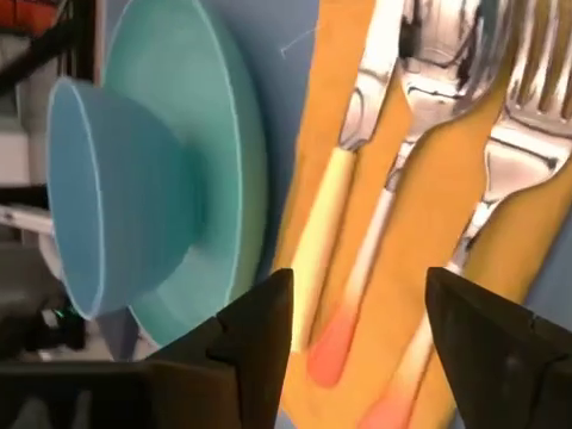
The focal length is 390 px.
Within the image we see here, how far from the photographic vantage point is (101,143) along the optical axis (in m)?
0.21

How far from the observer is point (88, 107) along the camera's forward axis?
21.9cm

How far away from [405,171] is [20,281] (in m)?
2.26

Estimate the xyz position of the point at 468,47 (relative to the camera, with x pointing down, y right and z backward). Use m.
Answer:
(-0.055, 0.060, -0.122)

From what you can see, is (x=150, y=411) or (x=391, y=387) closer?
(x=150, y=411)

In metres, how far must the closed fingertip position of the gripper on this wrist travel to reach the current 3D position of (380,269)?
0.07

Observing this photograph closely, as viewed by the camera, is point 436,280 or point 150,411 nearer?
point 150,411

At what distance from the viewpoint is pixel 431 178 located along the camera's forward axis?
14.8cm

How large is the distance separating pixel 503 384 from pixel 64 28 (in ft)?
1.86

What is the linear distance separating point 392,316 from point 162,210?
14.3 centimetres

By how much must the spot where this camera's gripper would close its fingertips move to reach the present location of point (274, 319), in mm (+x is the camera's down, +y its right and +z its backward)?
(3, -23, 26)

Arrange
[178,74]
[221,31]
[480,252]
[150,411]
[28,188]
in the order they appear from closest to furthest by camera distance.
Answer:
[150,411], [480,252], [221,31], [178,74], [28,188]

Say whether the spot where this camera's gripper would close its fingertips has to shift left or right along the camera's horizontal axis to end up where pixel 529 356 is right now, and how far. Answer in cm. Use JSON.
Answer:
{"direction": "right", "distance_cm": 1.8}

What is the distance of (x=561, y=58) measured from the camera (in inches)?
4.22

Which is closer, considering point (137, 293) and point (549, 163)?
point (549, 163)

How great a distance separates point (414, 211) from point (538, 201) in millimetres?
47

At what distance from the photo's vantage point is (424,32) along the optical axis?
13.0 cm

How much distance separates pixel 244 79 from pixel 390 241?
117 mm

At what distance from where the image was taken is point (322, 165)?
188mm

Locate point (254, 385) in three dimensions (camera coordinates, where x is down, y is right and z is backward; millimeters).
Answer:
(30, -5, -69)

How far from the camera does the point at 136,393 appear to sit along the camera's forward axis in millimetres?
37

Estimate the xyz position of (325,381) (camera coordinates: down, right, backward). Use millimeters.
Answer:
(89, 21, -203)

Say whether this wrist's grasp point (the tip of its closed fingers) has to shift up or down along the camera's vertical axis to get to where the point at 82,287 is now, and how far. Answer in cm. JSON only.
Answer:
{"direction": "down", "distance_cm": 3.3}

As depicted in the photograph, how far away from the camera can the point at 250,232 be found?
20.9cm

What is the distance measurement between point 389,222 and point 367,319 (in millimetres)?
50

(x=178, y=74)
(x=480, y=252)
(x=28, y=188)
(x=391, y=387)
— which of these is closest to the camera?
(x=480, y=252)

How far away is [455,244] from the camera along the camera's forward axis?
0.468ft
